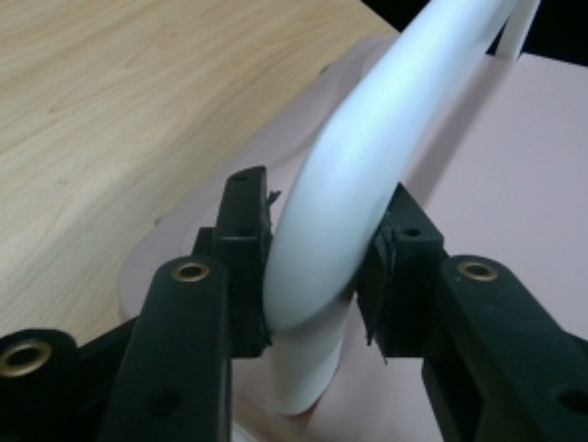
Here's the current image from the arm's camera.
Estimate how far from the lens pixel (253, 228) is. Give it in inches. roughly 3.4 inches
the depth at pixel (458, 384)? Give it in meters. roughly 0.075 meters
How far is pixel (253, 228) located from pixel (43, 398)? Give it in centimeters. roughly 4.6 centimeters
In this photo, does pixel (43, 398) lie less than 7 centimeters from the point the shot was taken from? yes
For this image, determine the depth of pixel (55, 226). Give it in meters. roughly 0.284 meters
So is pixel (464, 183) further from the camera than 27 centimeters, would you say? no
